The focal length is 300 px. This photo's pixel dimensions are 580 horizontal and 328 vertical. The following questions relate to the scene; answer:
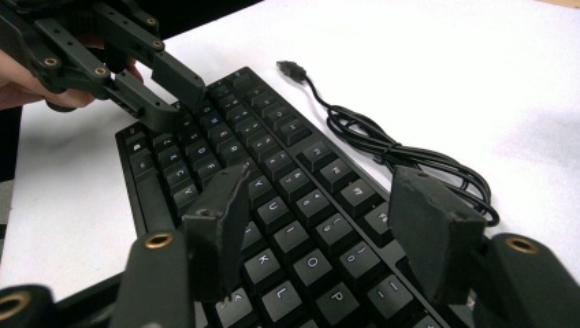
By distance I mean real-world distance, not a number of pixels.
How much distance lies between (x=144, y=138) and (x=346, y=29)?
0.769 feet

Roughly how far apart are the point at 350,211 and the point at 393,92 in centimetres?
13.1

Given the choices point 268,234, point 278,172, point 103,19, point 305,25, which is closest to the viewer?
point 268,234

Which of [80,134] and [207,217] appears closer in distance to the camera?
[207,217]

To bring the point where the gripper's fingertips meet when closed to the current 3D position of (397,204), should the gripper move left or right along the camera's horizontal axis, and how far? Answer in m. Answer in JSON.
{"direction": "right", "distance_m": 0.025}

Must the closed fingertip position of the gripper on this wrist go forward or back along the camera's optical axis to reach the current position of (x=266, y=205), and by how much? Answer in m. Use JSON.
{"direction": "forward", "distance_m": 0.049}

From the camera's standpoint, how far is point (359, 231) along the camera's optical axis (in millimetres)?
144

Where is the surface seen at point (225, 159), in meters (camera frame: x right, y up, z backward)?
(-0.042, 0.003, -0.193)

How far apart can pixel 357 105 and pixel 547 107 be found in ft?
0.412

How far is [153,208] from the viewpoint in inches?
7.11

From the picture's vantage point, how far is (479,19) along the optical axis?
0.286 meters

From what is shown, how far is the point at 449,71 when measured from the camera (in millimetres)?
242

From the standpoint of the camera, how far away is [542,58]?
234mm

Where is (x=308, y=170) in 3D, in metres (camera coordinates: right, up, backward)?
(0.011, -0.004, -0.176)

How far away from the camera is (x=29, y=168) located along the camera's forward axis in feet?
0.852

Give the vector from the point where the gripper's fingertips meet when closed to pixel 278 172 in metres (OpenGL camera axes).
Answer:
(-0.016, 0.001, -0.064)

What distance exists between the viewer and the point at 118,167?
236 millimetres

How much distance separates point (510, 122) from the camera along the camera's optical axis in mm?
196

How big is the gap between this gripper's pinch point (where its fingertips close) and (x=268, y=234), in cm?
5.3

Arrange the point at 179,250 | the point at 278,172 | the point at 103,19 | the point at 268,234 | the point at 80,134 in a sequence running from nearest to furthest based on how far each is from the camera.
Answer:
the point at 179,250, the point at 268,234, the point at 278,172, the point at 103,19, the point at 80,134

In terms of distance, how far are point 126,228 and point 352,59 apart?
23.5 cm

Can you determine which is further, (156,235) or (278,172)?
(278,172)

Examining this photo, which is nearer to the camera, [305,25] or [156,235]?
[156,235]

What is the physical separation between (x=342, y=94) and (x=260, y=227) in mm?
141

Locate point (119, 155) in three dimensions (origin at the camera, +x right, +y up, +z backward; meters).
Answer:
(-0.130, 0.007, -0.227)

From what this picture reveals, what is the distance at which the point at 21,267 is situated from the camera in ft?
0.623

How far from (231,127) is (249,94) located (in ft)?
0.109
